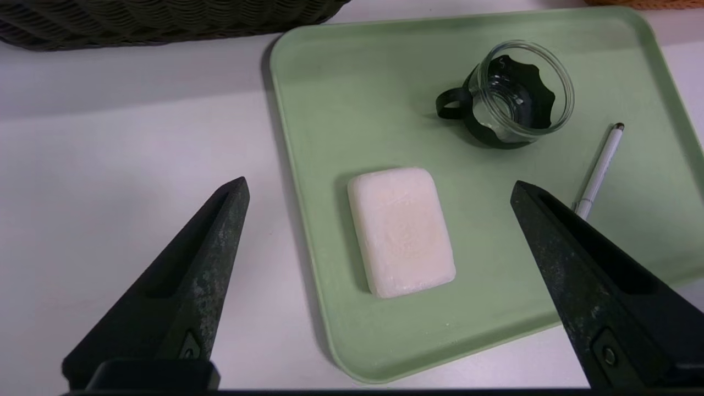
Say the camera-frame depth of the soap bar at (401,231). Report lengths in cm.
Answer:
24.0 centimeters.
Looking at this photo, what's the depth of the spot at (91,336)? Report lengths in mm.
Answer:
65 millimeters.
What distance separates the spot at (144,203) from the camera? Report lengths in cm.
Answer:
24.0 centimeters.
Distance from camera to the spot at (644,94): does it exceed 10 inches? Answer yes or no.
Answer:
Yes.
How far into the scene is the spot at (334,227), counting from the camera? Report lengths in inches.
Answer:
10.2 inches.
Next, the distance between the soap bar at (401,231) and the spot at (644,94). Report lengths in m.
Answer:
0.306 meters.
